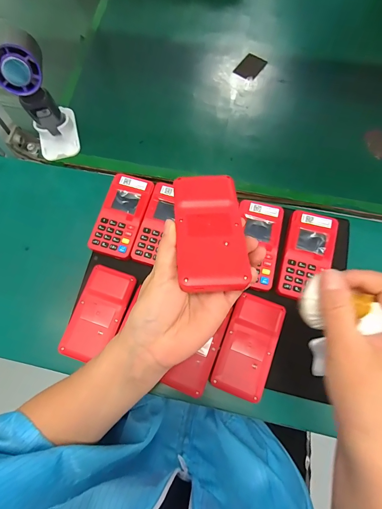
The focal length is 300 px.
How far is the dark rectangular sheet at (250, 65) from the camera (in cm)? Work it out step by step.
Opposite edges: (259, 57), (241, 77)
Actual size ≈ 4.7 cm
Size in pixels = sqrt((259 - 241)^2 + (77 - 57)^2) = 27 px
Depth = focal length * actual size / size in pixels = 300 * 4.7 / 27 = 52.2 cm
